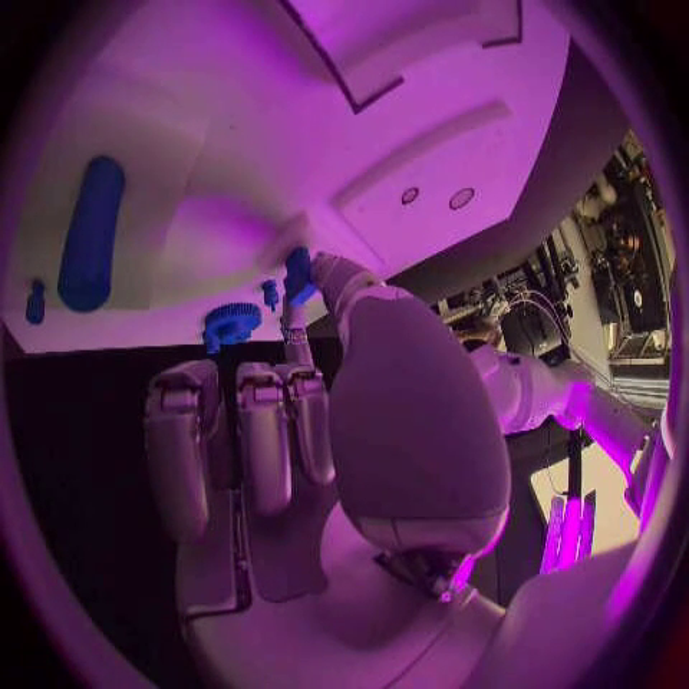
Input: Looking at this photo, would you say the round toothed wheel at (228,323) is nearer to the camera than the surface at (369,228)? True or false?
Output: False
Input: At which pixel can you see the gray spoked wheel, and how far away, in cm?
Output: Gray spoked wheel not visible
